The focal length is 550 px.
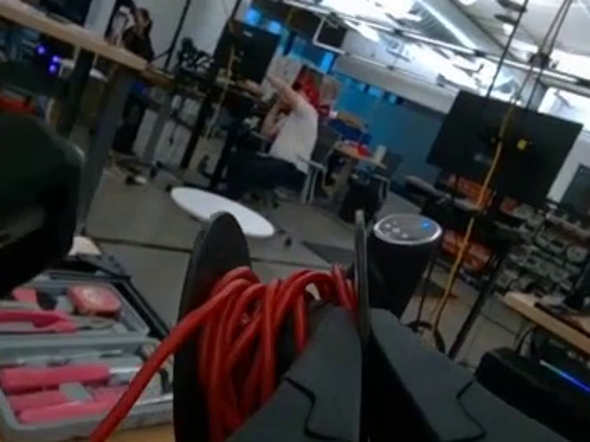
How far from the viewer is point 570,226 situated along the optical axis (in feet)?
16.08

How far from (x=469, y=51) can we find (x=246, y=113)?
2447mm

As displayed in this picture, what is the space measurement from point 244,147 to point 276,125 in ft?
0.93

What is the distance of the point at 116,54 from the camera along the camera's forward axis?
2506 millimetres

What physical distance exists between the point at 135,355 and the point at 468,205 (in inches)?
84.61

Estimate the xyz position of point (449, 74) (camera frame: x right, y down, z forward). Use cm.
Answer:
(148.9, -140.4, 525.0)

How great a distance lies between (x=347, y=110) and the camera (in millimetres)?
5446

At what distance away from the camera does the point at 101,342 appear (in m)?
0.59

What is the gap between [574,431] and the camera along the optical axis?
181.5 cm

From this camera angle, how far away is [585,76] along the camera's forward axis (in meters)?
5.00

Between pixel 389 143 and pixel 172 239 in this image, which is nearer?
pixel 172 239

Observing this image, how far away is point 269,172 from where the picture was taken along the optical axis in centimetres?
392.2

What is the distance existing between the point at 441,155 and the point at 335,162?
269.8 centimetres

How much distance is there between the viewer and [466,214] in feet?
8.18

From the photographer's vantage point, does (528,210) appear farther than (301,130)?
No

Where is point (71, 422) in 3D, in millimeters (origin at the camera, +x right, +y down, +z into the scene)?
(-190, 172, 461)

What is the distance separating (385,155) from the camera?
5.35 m

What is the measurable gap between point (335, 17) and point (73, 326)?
5.29 meters

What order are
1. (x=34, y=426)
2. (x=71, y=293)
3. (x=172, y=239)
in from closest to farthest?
(x=34, y=426) < (x=71, y=293) < (x=172, y=239)

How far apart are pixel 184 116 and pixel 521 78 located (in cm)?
310.4

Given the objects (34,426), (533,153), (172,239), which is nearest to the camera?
(34,426)

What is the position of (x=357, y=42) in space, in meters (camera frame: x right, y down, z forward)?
(0.615, -1.752, 5.414)

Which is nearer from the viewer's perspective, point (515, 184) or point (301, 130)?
point (515, 184)
